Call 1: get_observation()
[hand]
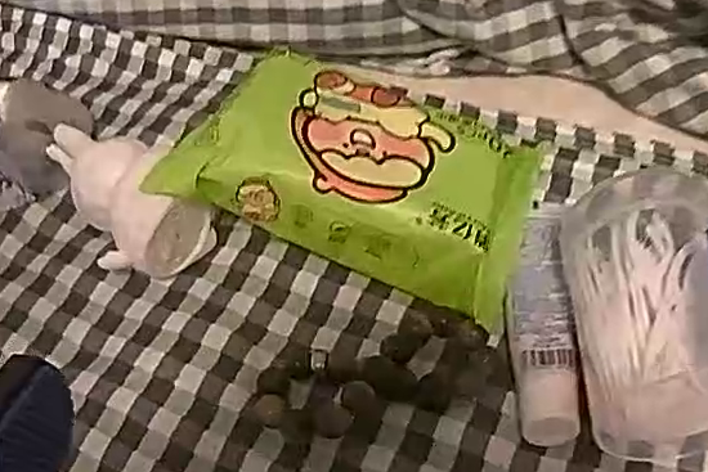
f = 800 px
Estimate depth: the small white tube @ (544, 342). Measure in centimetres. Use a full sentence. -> Relative to the camera, the small white tube @ (544, 342) sits at a depth of 27.2 cm.
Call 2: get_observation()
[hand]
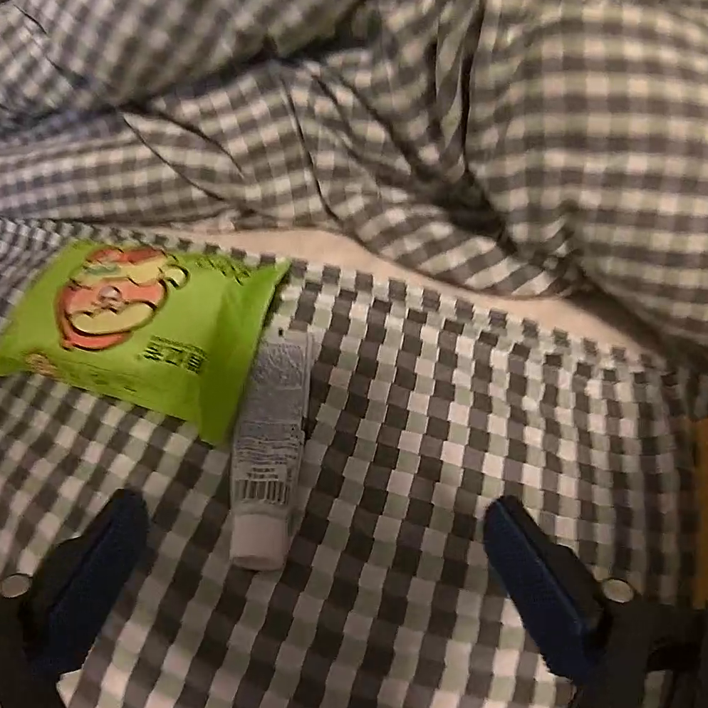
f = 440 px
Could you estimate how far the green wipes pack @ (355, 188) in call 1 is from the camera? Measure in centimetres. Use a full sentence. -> Relative to the camera, the green wipes pack @ (355, 188) in call 1 sits at a depth of 28.6 cm.
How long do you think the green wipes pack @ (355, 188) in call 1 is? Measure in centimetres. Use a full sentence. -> The maximum extent of the green wipes pack @ (355, 188) in call 1 is roughly 13.1 cm.
